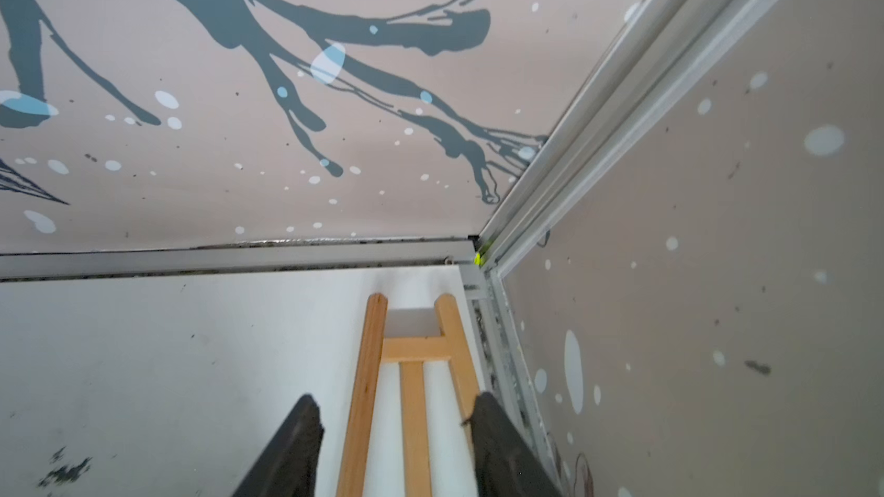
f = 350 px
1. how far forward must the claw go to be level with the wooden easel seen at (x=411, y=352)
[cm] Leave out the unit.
16.3
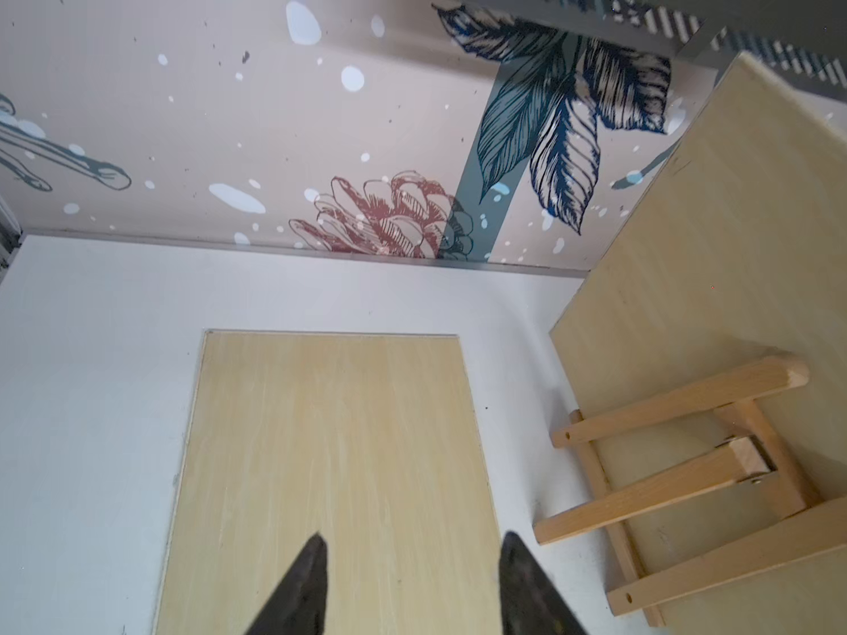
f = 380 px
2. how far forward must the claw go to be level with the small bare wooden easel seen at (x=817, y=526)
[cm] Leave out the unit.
7.3
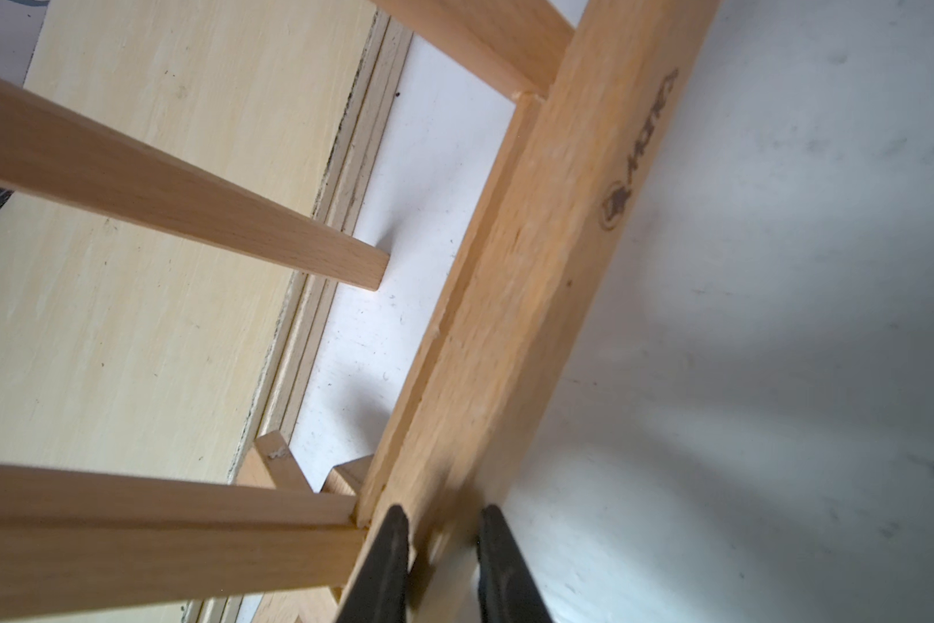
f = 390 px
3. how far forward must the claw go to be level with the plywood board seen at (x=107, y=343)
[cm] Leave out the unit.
17.6
